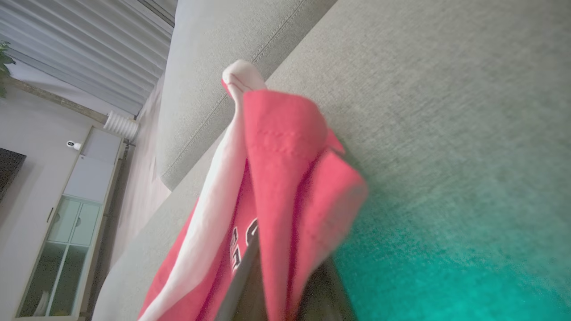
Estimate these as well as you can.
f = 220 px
**Question:** depth of the spot at (x=344, y=12)
Use centimetres.
**Answer:** 17 centimeters

**Question:** Need depth of the spot at (x=110, y=165) from the camera. Use centimetres.
**Answer:** 233 centimeters

**Question:** Please compute the straight-line distance between the spot at (x=93, y=71) and the spot at (x=344, y=12). Use centimetres.
**Answer:** 409 centimeters

**Question:** How far from the camera would you say the spot at (x=148, y=210) is, in centimetres?
**Answer:** 156 centimeters

**Question:** Which of the two, the spot at (x=113, y=106) or the spot at (x=426, y=252), is further from the camera?
**Answer:** the spot at (x=113, y=106)

**Question:** Tell me how far it is between the spot at (x=232, y=24) and the spot at (x=426, y=252). Use centimetres.
**Answer:** 47 centimeters

